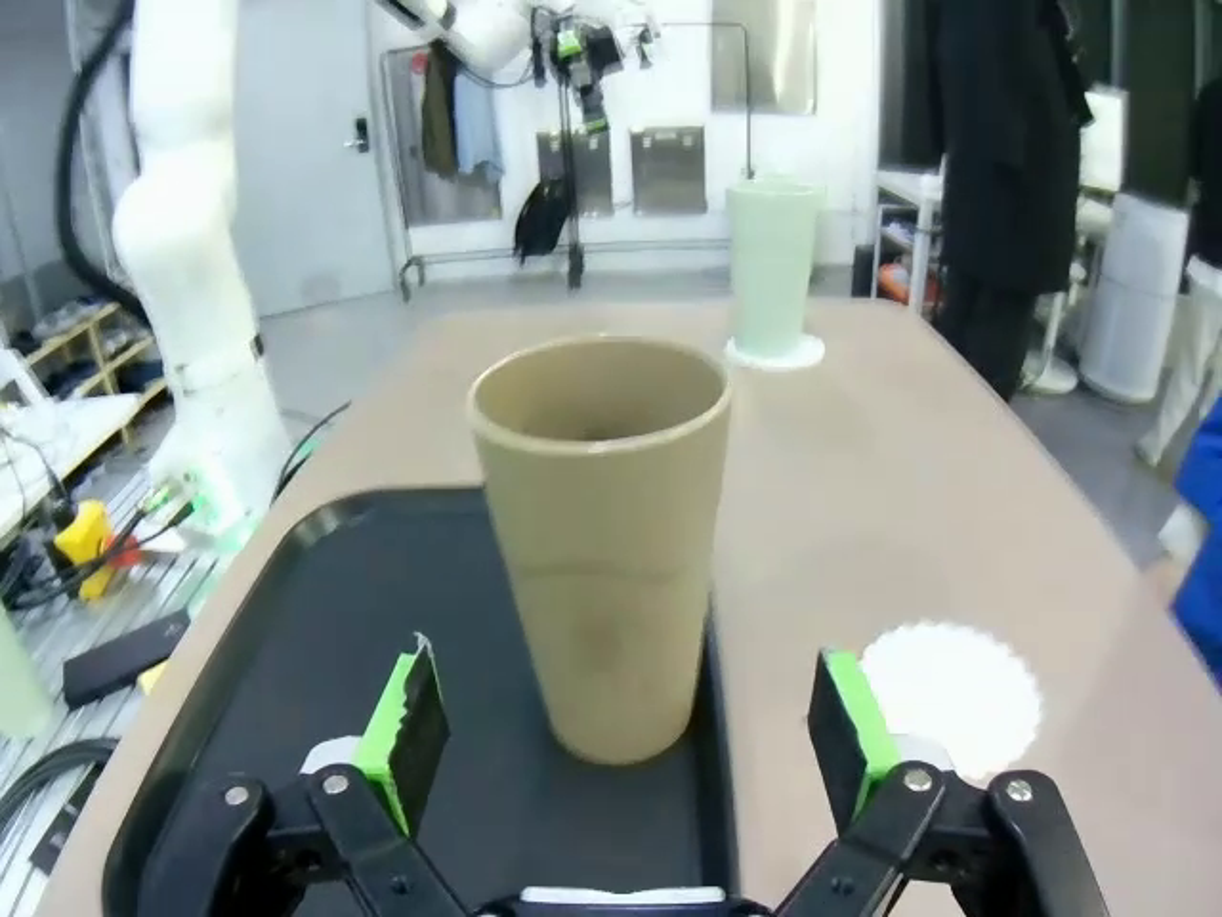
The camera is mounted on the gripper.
(1) In three-dimensional space, how far apart are the tray @ (327, 652) and the bare white doily @ (951, 692)? A rough figure will do. Say it as you would aloud.
Solution: Three hundred fifteen millimetres.
(2) Tell me the distance from the camera to the tray @ (327, 652). A rough figure will do. Say it as you would aloud.
Solution: Three hundred thirty-three millimetres.
(3) For this image, determine the depth of the taupe cup @ (604, 543). A rough figure will do. Say it as you would aloud.
Solution: Two hundred three millimetres.
(4) I'm wondering whether the taupe cup @ (604, 543) is less wide than 55 millimetres. Answer yes or no.
Solution: No.
